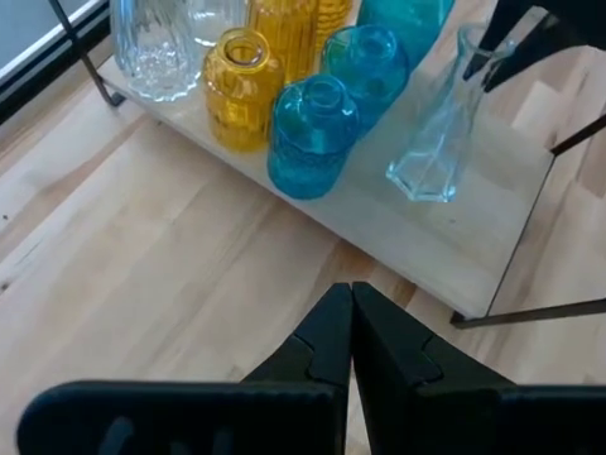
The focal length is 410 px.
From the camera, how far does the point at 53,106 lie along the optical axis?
0.40 m

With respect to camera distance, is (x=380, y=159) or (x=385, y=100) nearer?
(x=385, y=100)

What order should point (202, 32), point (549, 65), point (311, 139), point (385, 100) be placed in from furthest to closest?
point (549, 65), point (202, 32), point (385, 100), point (311, 139)

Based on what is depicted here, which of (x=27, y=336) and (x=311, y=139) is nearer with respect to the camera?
(x=311, y=139)

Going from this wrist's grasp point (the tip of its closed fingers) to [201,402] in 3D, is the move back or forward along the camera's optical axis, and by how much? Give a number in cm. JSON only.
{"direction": "back", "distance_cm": 7.5}

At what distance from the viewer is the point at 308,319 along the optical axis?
81 mm

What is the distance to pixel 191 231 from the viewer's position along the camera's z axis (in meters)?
0.38

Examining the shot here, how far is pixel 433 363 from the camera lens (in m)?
0.06

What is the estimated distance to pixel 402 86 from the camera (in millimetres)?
313

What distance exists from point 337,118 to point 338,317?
0.21m

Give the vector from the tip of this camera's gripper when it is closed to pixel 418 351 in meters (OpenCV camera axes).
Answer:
(0.005, 0.000, -0.043)

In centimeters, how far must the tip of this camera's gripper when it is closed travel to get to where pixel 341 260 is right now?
28.1

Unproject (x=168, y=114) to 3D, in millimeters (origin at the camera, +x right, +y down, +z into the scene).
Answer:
(-117, -99, 362)

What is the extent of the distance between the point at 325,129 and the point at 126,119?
0.23m

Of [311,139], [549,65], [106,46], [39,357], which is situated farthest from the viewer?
[549,65]

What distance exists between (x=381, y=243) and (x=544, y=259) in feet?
0.65

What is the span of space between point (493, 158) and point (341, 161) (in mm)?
181

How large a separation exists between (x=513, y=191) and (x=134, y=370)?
376mm

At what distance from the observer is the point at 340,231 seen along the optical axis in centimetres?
35.2

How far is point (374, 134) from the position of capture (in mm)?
384

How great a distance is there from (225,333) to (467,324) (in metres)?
0.21

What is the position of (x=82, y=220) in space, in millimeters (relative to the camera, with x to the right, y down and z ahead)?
(-196, -6, 371)

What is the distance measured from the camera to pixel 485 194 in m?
0.38

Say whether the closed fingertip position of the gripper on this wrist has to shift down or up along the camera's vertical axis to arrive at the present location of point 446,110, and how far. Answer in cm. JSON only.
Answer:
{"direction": "up", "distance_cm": 10.6}

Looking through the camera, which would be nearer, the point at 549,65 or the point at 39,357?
the point at 39,357

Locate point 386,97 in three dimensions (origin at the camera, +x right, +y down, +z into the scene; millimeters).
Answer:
(64, -98, 308)

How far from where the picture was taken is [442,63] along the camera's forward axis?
480mm
